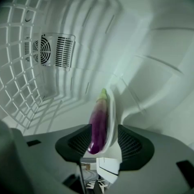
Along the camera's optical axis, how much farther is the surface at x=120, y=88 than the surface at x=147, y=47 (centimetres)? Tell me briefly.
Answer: Roughly 7.2 cm.
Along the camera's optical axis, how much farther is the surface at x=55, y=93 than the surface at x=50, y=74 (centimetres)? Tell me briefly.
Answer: Roughly 5.7 cm.
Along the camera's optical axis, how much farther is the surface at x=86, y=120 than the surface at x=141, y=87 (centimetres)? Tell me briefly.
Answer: Roughly 12.8 cm.
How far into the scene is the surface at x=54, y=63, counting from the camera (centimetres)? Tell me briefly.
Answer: Looks like 16.3 cm.
